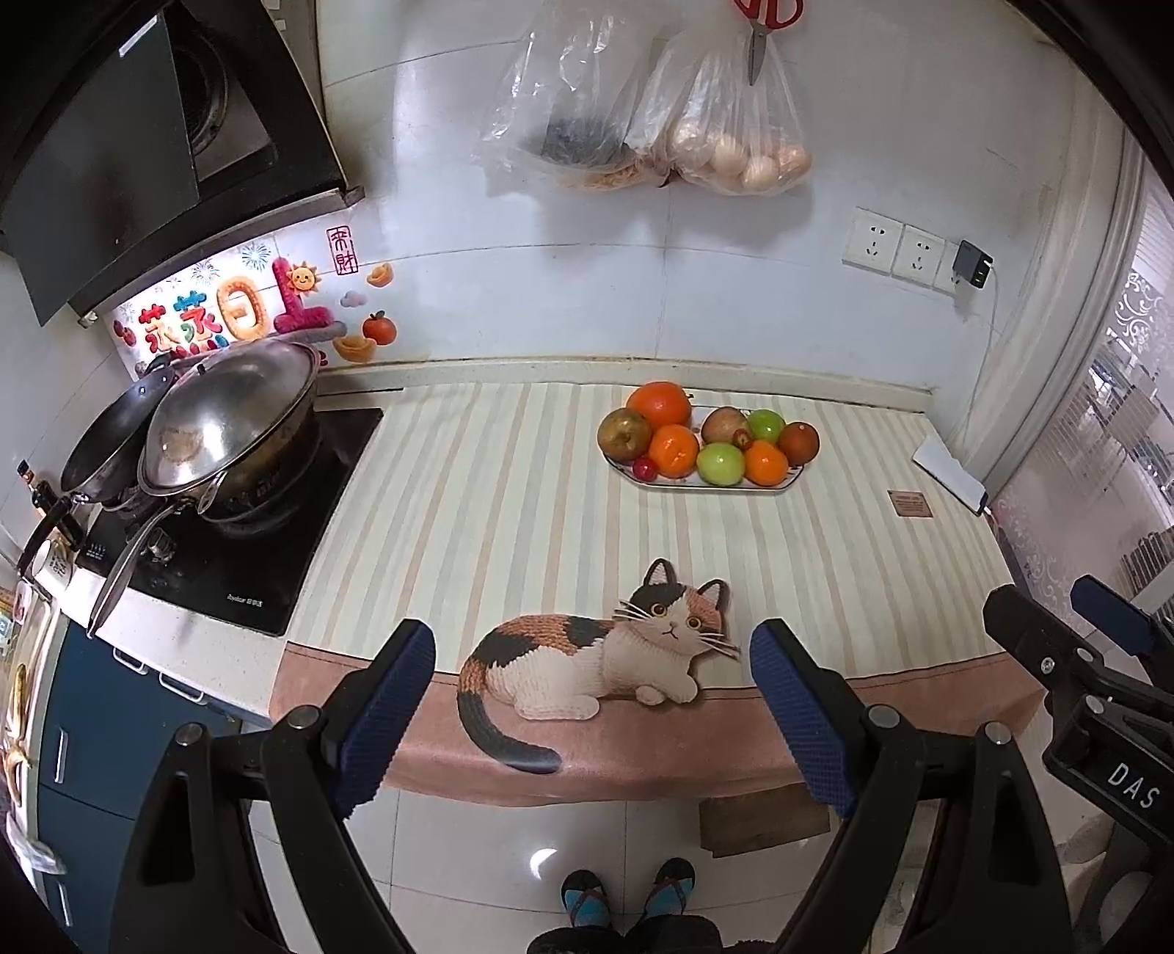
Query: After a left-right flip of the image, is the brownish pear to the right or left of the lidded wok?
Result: left
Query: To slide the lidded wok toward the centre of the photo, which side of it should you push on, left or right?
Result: left
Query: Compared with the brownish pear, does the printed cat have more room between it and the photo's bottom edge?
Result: no
